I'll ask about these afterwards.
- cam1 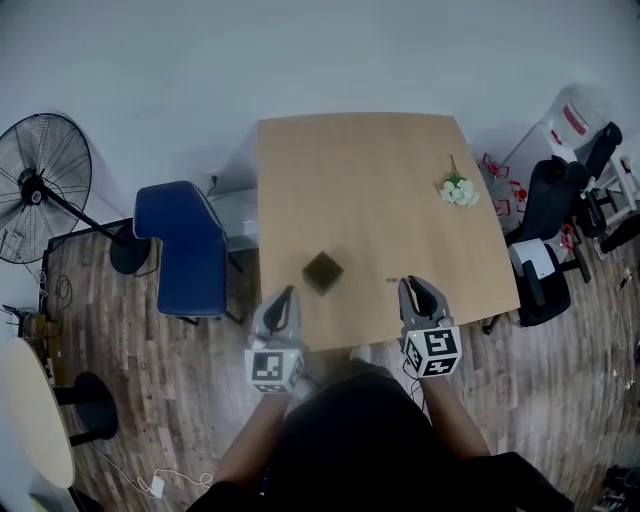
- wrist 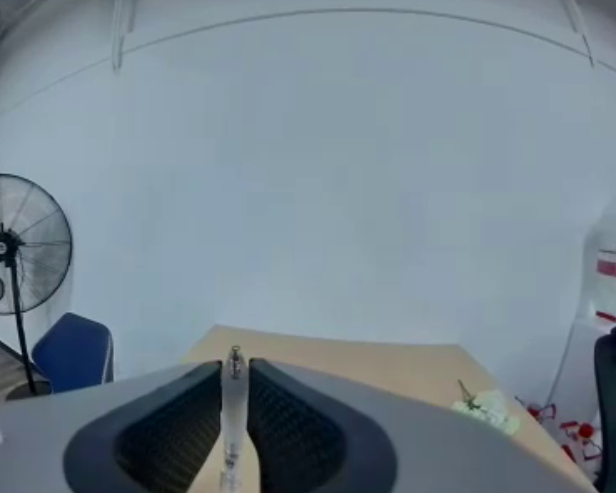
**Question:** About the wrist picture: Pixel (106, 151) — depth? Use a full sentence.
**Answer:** Pixel (106, 151) has a depth from the camera of 0.931 m.

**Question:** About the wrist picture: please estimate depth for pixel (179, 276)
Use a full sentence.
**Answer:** The z-distance from the camera to pixel (179, 276) is 0.972 m.

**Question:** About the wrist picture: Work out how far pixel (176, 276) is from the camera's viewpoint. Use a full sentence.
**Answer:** Seen from the camera, pixel (176, 276) lies at a depth of 0.973 m.

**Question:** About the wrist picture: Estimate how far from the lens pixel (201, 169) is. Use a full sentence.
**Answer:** The photo places pixel (201, 169) at a depth of 0.934 m.

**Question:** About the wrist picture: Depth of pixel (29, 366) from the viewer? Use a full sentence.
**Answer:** The distance from the camera to pixel (29, 366) is 0.825 m.

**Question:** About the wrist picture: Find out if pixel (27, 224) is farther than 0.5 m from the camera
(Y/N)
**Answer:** Y.

